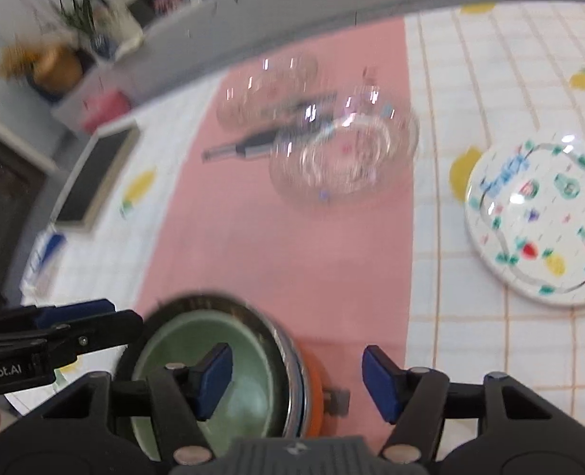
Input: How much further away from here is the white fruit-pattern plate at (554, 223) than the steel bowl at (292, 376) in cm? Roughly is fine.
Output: Approximately 6 cm
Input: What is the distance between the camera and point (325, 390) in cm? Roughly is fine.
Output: Approximately 24 cm
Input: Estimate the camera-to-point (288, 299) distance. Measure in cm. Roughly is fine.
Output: Approximately 29 cm
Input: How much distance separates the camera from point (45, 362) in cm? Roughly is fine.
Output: Approximately 13 cm
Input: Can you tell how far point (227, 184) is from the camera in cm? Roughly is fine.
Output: Approximately 40 cm
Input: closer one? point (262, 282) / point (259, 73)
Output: Point (262, 282)
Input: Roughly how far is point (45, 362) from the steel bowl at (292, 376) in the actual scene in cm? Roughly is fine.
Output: Approximately 12 cm
